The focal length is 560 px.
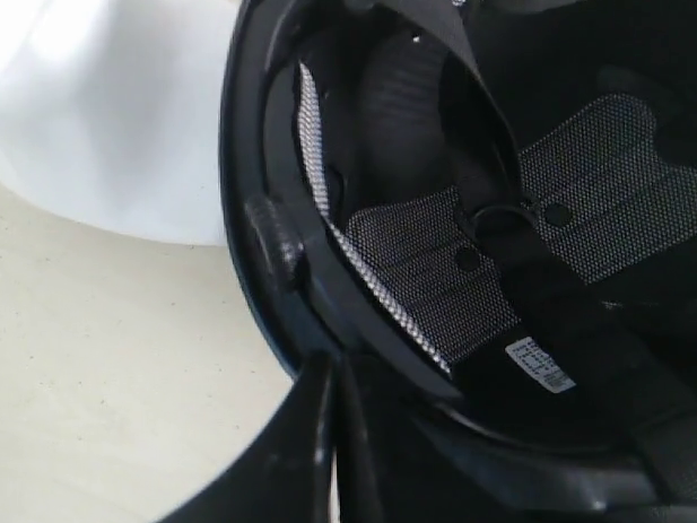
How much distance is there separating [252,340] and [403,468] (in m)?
0.240

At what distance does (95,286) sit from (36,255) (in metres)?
0.045

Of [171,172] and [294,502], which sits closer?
[294,502]

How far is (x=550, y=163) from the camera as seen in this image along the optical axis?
0.283 m

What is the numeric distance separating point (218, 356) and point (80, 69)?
168 millimetres

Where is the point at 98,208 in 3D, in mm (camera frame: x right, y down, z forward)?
(-131, -28, 292)

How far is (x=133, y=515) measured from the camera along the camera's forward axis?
0.293 metres

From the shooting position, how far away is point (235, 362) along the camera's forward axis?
305mm

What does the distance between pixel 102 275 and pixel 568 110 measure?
27.5 centimetres

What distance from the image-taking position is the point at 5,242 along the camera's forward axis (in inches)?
13.56

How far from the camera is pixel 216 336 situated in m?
0.310

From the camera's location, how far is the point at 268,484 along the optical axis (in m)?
0.070

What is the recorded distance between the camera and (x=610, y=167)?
278mm

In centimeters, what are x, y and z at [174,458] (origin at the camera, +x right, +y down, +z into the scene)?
(-9.1, 10.3, 29.7)

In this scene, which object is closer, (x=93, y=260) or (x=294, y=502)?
(x=294, y=502)

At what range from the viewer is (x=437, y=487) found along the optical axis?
0.229ft

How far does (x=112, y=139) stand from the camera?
290 millimetres

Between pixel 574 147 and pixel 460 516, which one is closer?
pixel 460 516

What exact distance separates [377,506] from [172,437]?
10.33 inches

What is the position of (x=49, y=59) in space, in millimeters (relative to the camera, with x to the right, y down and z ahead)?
(-156, -105, 288)

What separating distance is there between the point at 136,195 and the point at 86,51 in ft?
0.262
